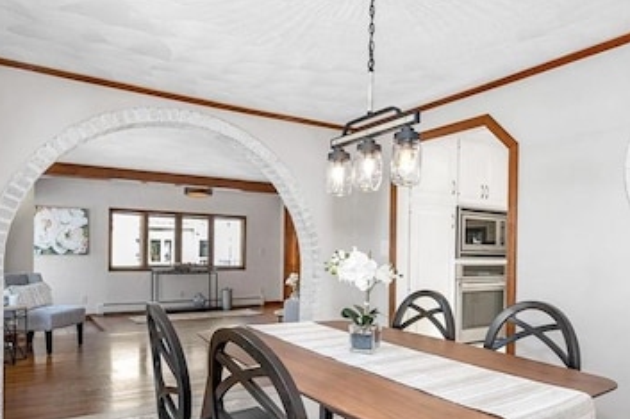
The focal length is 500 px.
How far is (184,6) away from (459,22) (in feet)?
4.45

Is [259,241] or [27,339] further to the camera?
[259,241]

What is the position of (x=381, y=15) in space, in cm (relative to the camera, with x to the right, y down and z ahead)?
(34, -95, 256)

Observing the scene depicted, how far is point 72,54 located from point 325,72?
153 cm

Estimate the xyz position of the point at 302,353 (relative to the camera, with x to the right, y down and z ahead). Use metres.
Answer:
(-0.05, 0.63, 2.10)

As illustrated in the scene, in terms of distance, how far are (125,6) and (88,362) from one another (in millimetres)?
4060

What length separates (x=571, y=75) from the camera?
9.39 feet

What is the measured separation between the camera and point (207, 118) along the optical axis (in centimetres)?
404

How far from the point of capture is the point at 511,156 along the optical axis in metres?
3.21

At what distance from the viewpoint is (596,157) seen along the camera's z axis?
2.67 meters

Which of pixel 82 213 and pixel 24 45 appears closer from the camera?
pixel 24 45

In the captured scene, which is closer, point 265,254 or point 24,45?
point 24,45

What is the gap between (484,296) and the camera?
196 inches

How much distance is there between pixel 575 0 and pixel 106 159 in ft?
20.4

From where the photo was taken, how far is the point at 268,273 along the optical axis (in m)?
10.4

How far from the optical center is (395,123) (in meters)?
2.16

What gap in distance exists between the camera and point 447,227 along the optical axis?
4.60 meters

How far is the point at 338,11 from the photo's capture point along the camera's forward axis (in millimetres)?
2526

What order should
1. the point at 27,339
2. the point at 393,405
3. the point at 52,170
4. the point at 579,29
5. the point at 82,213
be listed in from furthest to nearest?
1. the point at 82,213
2. the point at 52,170
3. the point at 27,339
4. the point at 579,29
5. the point at 393,405

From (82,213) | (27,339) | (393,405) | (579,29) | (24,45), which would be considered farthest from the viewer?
(82,213)

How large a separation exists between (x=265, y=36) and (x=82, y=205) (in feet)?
23.7

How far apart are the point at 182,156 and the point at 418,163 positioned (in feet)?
16.3

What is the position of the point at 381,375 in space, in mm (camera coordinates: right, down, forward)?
(242, 600, 1725)
